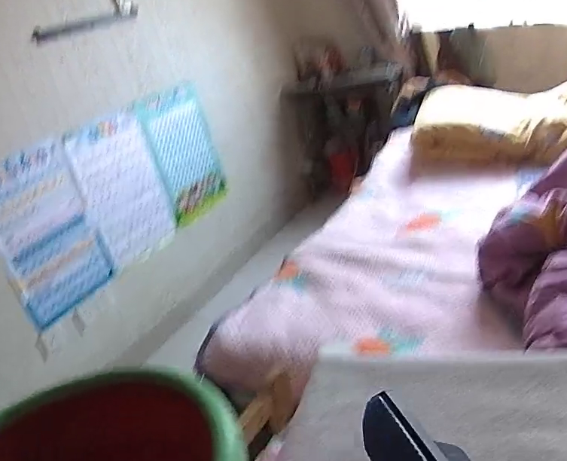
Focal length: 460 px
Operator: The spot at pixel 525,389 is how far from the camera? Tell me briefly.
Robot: Depth: 12.1 in.
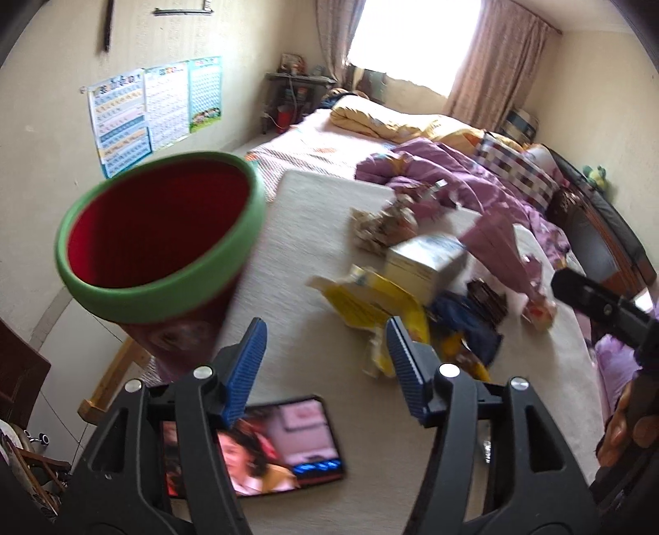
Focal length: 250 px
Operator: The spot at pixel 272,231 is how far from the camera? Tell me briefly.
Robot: Depth: 11.5 in.
